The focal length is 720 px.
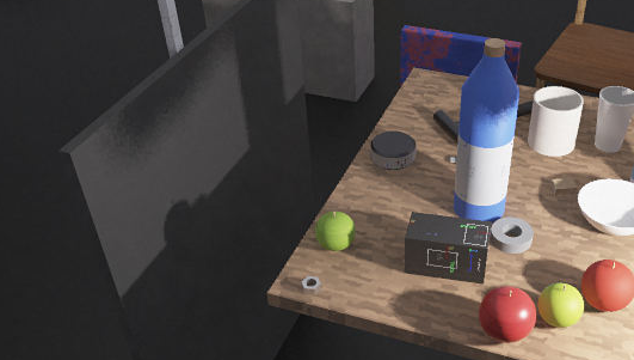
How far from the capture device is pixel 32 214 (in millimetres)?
2547

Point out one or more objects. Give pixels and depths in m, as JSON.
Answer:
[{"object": "block", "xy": [564, 185], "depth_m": 1.229}, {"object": "can", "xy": [393, 150], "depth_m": 1.311}]

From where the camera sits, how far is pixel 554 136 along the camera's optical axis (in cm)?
129.9

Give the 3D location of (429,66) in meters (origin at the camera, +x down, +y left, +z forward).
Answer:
(-0.455, -0.450, 2.861)

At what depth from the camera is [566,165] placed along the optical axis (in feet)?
4.260

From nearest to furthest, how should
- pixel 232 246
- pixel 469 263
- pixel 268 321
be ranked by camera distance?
pixel 469 263 → pixel 232 246 → pixel 268 321

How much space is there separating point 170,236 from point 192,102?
0.251m

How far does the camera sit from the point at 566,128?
1287mm

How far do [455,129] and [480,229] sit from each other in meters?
0.350

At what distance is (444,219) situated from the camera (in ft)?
3.566

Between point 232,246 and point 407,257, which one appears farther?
point 232,246

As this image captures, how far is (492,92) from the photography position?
3.420 feet

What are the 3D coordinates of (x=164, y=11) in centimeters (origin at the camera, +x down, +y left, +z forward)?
(-56.1, 50.5, 247.3)

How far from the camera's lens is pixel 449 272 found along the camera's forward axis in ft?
3.541

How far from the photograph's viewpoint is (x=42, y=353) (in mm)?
2052

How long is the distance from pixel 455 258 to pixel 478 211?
0.142 m

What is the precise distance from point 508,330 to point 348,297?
250mm
